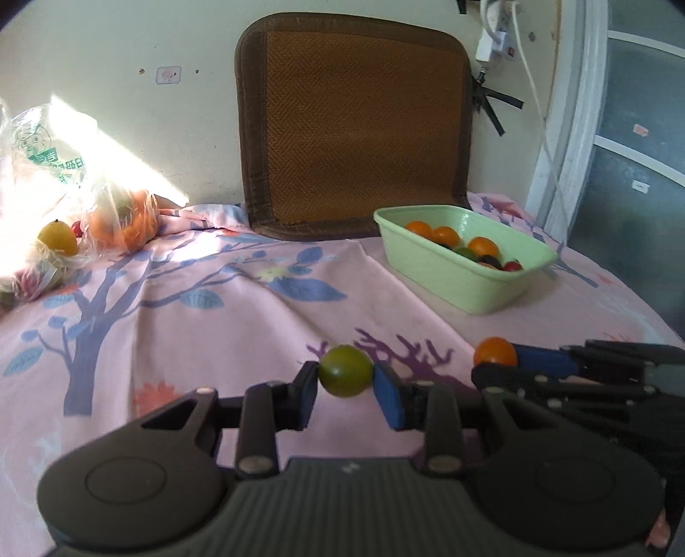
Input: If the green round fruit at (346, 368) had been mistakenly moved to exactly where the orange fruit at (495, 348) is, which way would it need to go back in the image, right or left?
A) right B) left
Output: B
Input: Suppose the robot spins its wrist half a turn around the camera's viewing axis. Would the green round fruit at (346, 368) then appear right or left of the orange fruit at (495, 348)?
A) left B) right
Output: B
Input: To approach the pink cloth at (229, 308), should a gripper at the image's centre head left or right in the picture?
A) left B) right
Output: A
